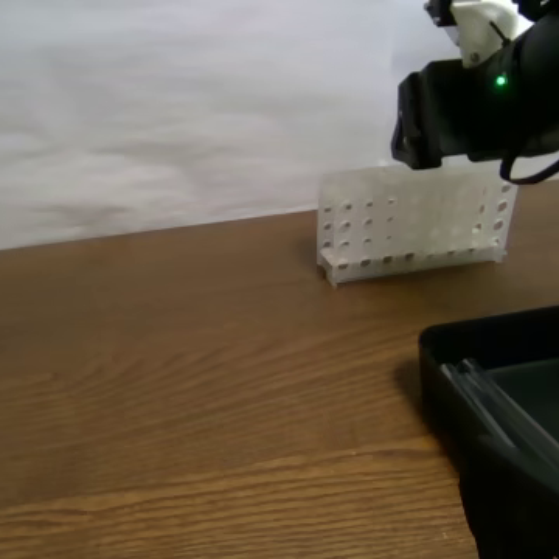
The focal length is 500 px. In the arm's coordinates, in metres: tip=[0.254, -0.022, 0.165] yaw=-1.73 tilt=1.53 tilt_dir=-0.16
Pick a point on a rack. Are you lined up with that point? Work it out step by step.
Rack: at (415, 225)
Going straight down, the gripper lands: below the image
Gap right in the image ≈ 0.166 m
Gap up in the image ≈ 0.371 m
Image right, in the arm's axes = (cos(yaw), sin(yaw)) = (cos(-1.73), sin(-1.73)) = (-0.159, -0.987)
Image up, in the arm's axes = (-sin(yaw), cos(yaw)) = (0.987, -0.159)
Move = gap right * image right + gap up * image up = 0.166 * (-0.159, -0.987) + 0.371 * (0.987, -0.159) = (0.340, -0.223) m
Target = tip + move = (0.254, -0.022) + (0.340, -0.223) = (0.594, -0.245) m
Distance to move = sqrt(0.340^2 + (-0.223)^2) = 0.407 m
Lined up (within 0.02 m)? 0.407 >= 0.02, so no
